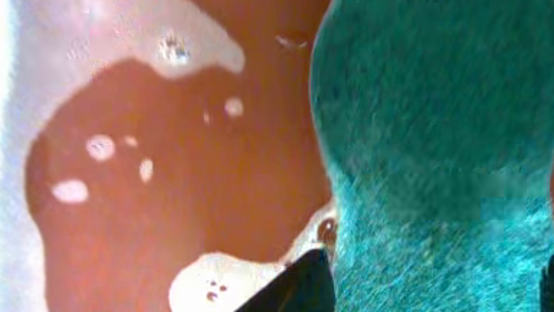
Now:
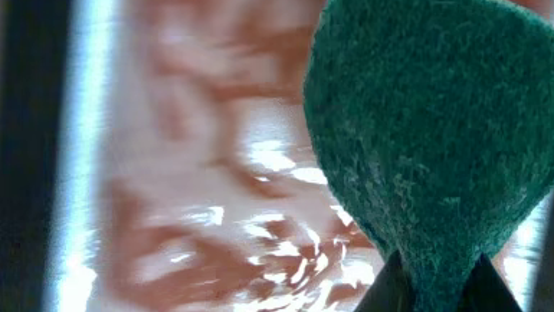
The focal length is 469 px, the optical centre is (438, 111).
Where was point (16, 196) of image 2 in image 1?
out of view
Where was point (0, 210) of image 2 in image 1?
out of view
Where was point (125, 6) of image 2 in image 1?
out of view
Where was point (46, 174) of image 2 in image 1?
out of view
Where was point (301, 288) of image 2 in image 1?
out of view
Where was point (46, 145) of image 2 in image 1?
out of view
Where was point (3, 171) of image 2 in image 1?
out of view
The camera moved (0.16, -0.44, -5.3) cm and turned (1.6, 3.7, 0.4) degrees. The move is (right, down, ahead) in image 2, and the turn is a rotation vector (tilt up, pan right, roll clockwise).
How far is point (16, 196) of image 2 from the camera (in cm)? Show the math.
Match in image 1: out of view, so can't triangulate
Depth by eye ~ 15.4 cm
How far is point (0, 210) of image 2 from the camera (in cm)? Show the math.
Match in image 1: out of view, so can't triangulate
Depth by eye ~ 15.4 cm
